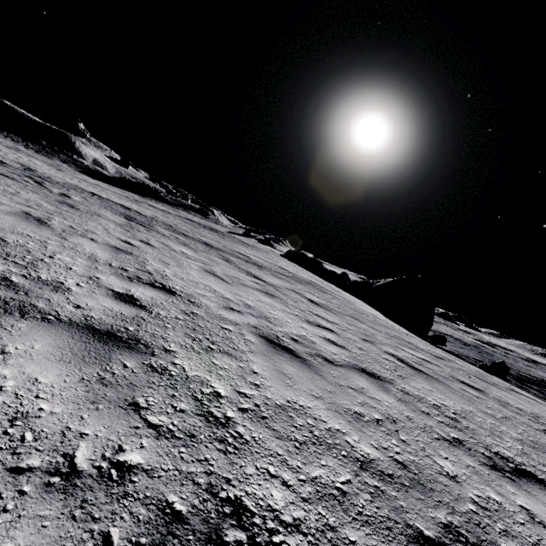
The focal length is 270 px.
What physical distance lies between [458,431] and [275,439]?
130 inches

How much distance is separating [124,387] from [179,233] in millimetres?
13796

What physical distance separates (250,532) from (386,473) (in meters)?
1.52

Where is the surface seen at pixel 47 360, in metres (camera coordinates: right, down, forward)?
(-1.72, 0.67, 2.08)

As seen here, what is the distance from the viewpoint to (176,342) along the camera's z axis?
316cm

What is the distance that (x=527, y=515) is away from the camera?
105 inches

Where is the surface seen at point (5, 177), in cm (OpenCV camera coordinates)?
(-917, -329, 936)

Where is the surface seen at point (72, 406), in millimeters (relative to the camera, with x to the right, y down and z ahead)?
(-1307, 872, 1783)

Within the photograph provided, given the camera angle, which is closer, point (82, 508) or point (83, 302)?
point (82, 508)

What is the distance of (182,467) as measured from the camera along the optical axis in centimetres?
169

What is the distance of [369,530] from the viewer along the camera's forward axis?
5.89 feet

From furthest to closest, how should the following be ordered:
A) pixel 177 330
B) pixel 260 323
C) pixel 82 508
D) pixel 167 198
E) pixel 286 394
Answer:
pixel 167 198 → pixel 260 323 → pixel 177 330 → pixel 286 394 → pixel 82 508

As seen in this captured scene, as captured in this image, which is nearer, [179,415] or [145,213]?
[179,415]

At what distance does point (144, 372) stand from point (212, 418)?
0.74 metres

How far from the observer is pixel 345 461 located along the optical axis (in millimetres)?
2354

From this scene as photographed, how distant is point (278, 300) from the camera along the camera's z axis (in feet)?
26.2

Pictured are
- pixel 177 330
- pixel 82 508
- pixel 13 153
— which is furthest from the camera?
pixel 13 153

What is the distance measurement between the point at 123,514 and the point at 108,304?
2.58m

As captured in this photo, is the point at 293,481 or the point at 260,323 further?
the point at 260,323

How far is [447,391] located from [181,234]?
13.4 meters

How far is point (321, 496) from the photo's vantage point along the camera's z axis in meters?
1.89

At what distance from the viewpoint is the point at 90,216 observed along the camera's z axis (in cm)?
877

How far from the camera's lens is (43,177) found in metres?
14.1
